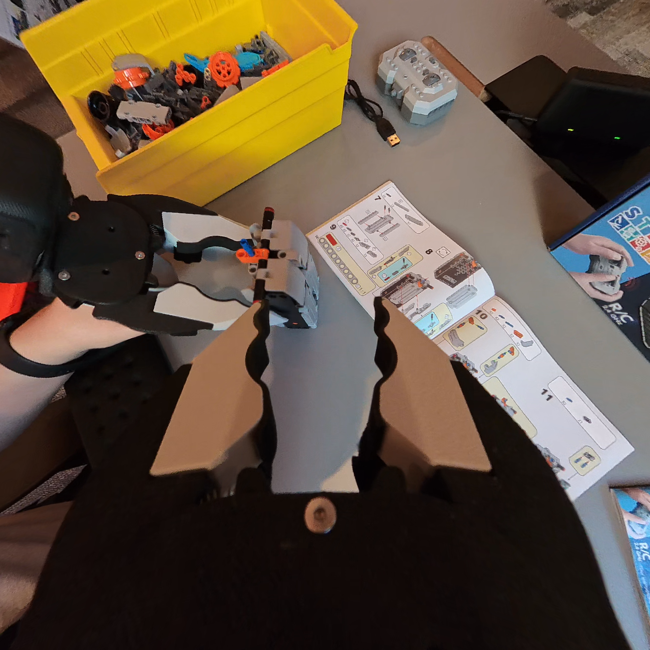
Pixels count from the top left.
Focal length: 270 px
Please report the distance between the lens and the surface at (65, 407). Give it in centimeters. 38.9 cm, roughly.
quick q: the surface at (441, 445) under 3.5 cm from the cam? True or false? False.
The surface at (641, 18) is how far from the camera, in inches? Roughly 50.2 in.
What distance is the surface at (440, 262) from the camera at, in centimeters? 29.2 cm from the camera.
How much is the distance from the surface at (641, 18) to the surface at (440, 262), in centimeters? It's about 216.2 cm.
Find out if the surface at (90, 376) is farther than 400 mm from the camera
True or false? False.
